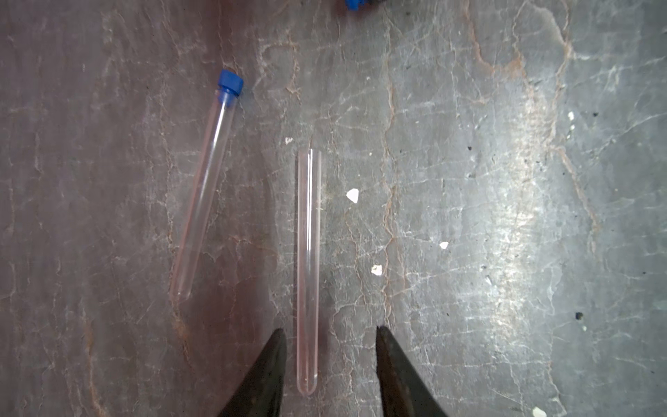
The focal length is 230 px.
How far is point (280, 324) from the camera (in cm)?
16.9
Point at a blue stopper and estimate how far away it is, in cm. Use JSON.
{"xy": [230, 81], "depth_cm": 16.7}
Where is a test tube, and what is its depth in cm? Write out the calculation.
Location: (309, 157)
Edge pixels: (306, 395), (309, 148)
Span in the image = √((309 − 306)² + (395 − 148)²) = 247 px
True span ≈ 16.1 cm
Depth = focal length × true span ÷ span in the image = 230 × 16.1 ÷ 247 = 15.0 cm
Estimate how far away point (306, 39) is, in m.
0.168
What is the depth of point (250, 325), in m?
0.174
